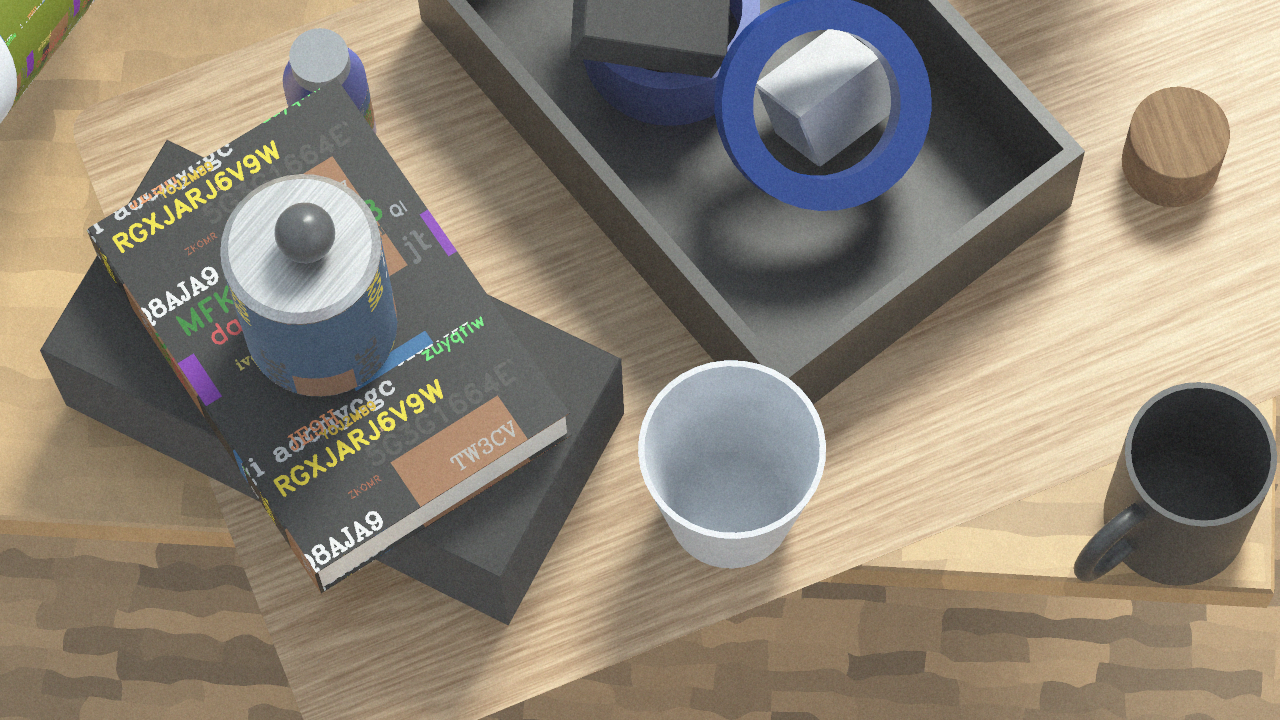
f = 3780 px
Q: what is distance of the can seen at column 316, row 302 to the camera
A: Roughly 1.73 m.
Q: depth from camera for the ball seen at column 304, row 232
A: Roughly 1.71 m.
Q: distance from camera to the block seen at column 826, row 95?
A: Roughly 1.95 m.
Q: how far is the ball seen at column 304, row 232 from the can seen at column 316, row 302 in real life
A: Roughly 0.04 m.
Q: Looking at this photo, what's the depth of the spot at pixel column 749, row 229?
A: Roughly 1.98 m.
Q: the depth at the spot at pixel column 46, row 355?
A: Roughly 1.88 m.
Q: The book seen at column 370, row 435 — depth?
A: Roughly 1.82 m.
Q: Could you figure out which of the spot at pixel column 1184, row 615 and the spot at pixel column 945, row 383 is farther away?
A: The spot at pixel column 1184, row 615.
